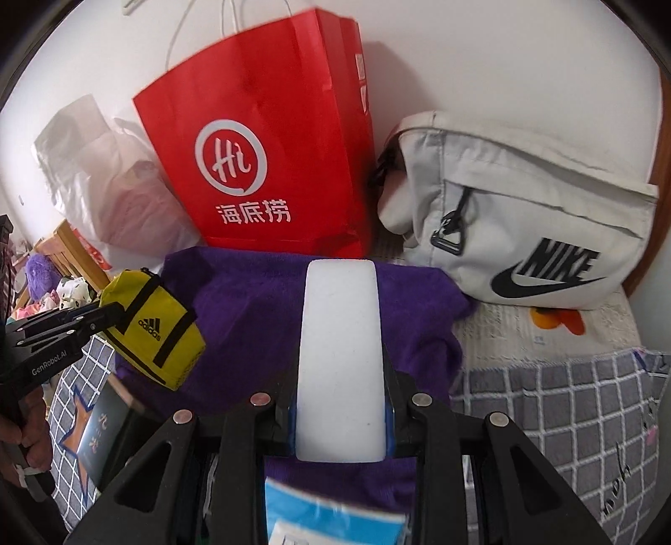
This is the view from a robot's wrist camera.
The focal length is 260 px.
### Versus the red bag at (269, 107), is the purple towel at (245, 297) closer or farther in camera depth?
farther

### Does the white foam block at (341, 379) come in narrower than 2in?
yes

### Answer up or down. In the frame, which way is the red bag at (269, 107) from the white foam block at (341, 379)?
up

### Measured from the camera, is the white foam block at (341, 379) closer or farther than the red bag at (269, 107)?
closer

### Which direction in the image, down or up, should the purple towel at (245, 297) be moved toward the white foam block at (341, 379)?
down

